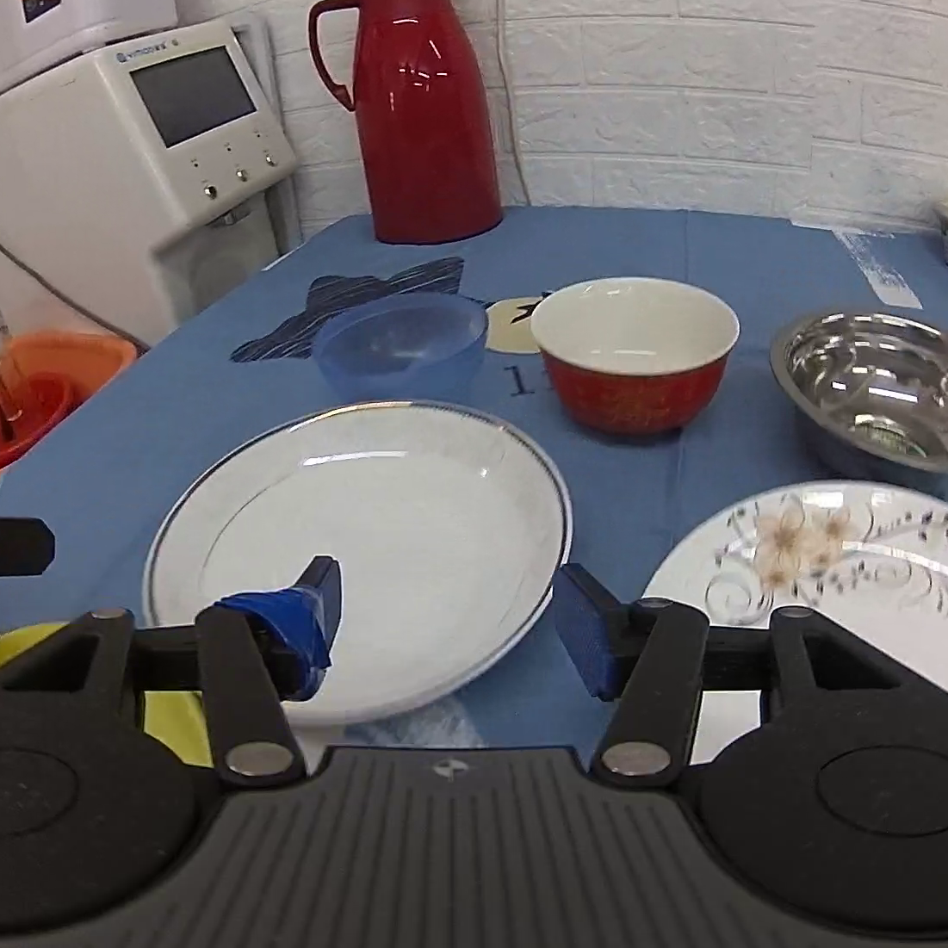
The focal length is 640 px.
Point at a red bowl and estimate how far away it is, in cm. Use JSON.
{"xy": [635, 354], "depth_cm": 35.7}
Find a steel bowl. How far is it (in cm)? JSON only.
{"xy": [893, 400], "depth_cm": 28.0}
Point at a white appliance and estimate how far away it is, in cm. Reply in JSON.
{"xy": [127, 167], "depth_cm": 54.0}
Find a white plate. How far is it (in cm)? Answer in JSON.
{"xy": [443, 513], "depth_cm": 27.5}
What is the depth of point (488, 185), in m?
0.608
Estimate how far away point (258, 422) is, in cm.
37.4
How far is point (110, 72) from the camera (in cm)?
48.9
